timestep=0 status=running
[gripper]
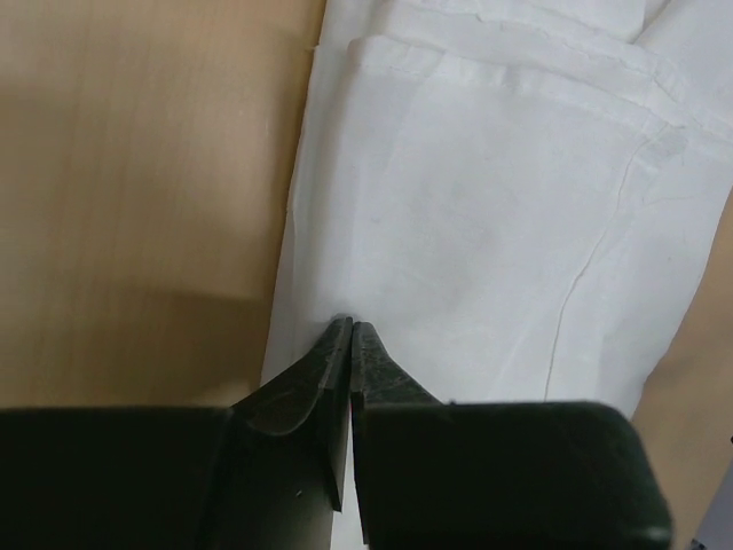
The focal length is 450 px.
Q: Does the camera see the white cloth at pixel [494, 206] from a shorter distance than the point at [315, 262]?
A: nope
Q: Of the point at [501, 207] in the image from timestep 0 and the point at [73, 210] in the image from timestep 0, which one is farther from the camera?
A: the point at [501, 207] in the image from timestep 0
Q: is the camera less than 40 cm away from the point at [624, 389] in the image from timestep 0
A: yep
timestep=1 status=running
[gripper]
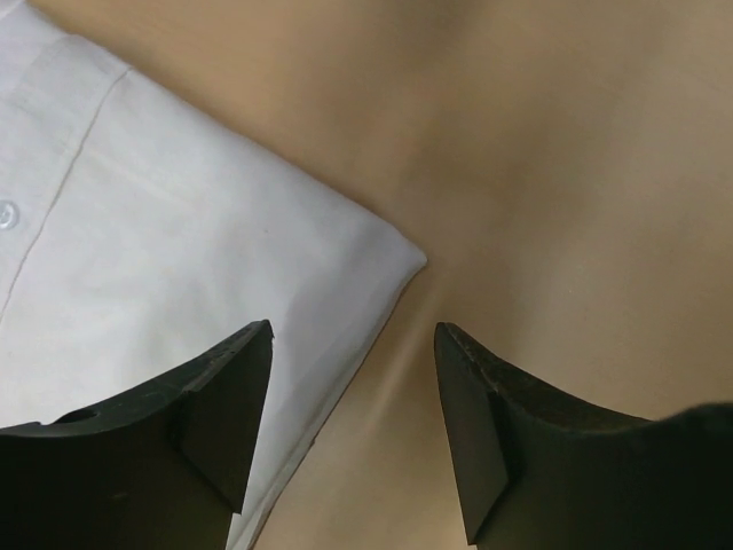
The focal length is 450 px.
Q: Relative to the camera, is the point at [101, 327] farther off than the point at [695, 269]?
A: yep
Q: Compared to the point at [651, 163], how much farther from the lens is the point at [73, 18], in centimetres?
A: 3.6 cm
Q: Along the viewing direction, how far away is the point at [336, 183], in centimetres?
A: 17.8 cm
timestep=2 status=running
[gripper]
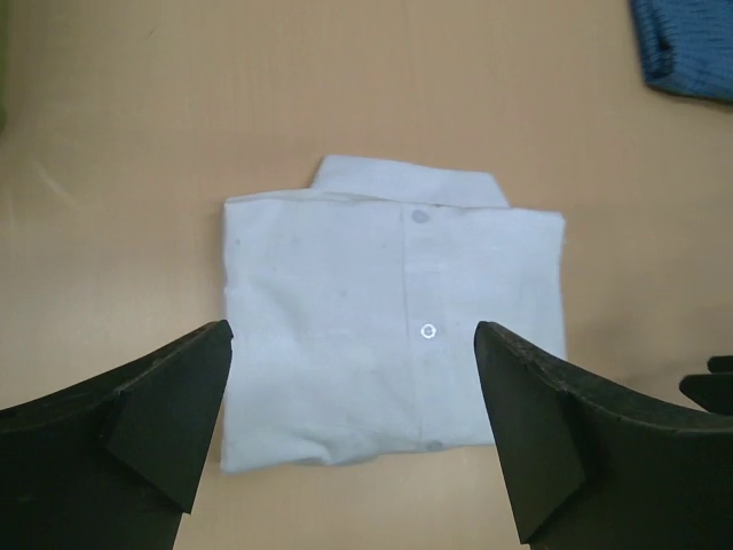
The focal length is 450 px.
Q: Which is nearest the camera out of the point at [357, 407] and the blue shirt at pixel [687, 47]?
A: the point at [357, 407]
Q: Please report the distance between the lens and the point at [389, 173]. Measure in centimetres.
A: 37.0 cm
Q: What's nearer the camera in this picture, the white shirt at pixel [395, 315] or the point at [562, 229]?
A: the white shirt at pixel [395, 315]
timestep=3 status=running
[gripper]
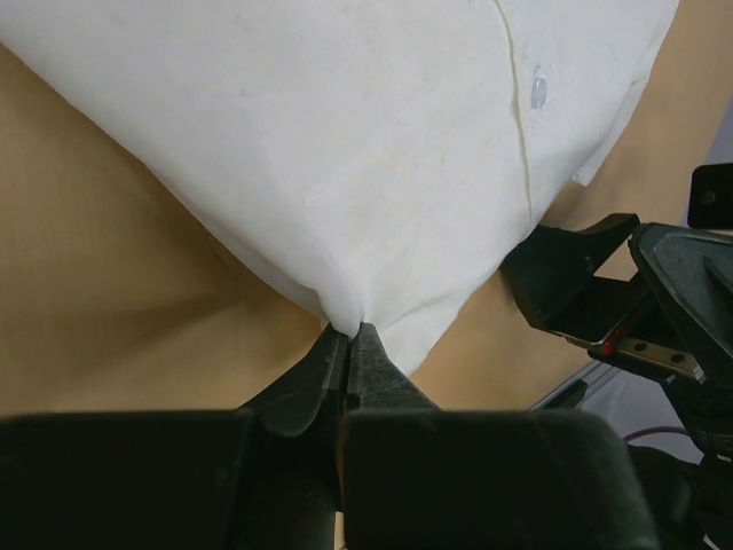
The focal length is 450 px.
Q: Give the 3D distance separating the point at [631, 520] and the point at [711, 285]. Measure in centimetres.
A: 19.5 cm
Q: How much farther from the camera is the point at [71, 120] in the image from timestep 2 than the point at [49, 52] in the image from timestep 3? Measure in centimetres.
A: 22.1 cm
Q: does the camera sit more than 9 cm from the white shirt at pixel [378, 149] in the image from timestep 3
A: yep
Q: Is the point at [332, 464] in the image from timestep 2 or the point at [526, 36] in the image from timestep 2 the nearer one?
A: the point at [332, 464] in the image from timestep 2
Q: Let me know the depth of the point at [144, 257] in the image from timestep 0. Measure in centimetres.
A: 11.2 cm
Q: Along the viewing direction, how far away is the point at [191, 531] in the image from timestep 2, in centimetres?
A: 29.0 cm
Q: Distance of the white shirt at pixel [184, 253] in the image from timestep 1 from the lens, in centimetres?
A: 17.9 cm
